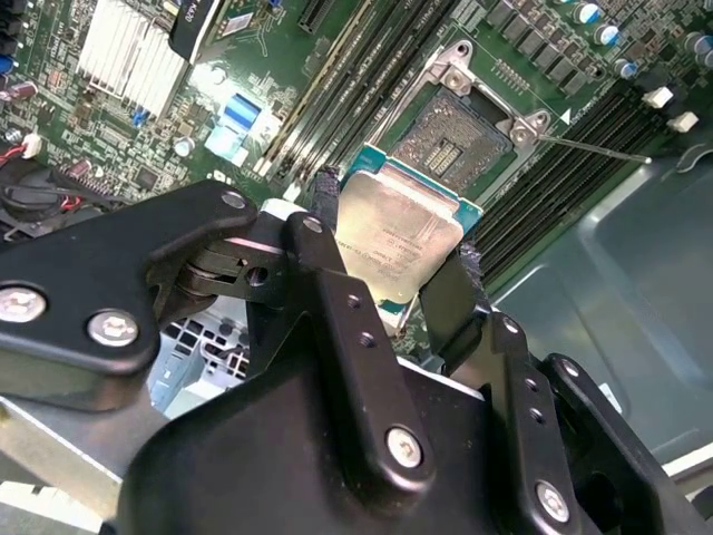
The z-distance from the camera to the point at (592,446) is 3.8in.
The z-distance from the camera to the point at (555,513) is 2.6in.
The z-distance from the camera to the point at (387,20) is 8.1in.
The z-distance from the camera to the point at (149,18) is 8.2in.
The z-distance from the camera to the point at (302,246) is 3.9in.
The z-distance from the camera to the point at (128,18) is 8.1in.
